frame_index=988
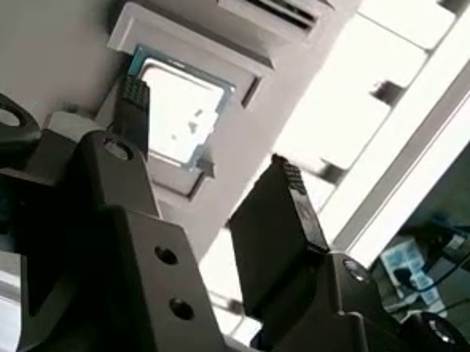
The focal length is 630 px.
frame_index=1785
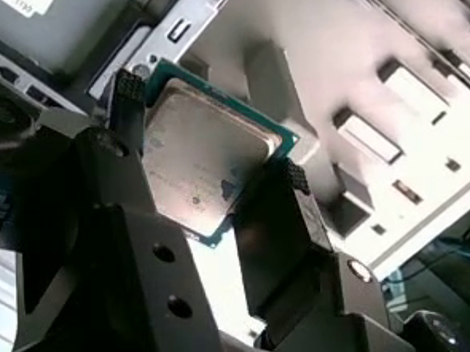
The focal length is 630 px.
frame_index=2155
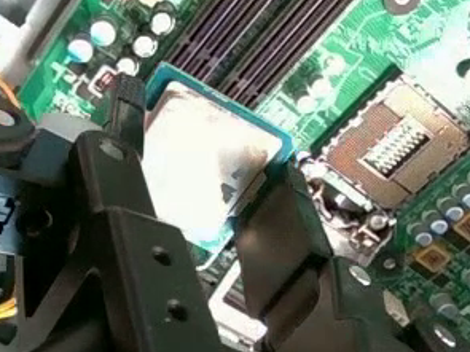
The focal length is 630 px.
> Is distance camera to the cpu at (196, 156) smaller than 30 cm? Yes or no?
Yes.
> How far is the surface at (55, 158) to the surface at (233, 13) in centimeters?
10.5
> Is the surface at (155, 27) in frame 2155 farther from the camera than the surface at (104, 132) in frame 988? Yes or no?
Yes.
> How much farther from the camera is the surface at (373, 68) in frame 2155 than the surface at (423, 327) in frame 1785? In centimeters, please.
9.8
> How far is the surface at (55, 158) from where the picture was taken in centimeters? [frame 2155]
11.2
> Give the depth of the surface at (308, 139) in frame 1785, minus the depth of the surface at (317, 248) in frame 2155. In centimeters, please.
21.6
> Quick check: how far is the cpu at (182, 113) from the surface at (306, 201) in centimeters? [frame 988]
9.2
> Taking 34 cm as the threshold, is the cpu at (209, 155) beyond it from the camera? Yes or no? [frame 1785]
No.
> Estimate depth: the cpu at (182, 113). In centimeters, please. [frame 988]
22.9
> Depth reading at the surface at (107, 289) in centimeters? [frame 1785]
8.3
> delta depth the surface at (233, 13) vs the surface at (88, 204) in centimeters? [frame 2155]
10.3
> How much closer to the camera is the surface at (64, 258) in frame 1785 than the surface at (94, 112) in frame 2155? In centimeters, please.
11.8
